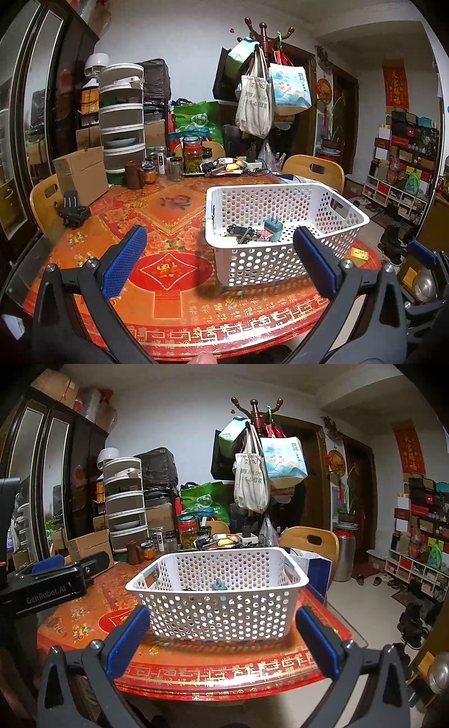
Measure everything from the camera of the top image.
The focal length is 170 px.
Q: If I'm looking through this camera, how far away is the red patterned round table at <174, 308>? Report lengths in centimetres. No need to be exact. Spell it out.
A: Twenty-three centimetres.
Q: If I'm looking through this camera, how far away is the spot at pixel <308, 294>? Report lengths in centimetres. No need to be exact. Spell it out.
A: Twenty-four centimetres.
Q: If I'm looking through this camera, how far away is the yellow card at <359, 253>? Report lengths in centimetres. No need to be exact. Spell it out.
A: Thirty centimetres.
